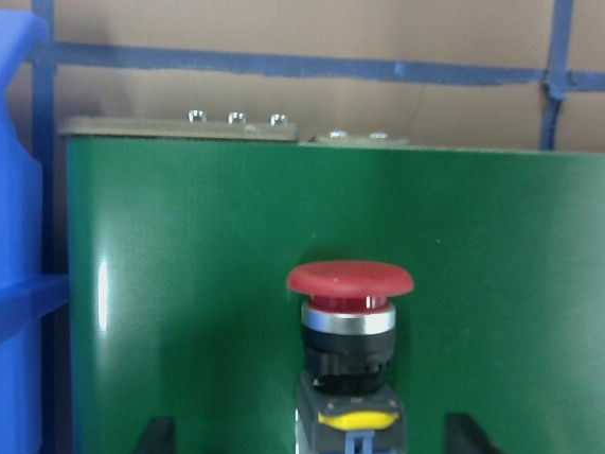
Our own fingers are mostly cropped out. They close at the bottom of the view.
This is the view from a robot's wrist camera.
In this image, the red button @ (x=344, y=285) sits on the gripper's right.
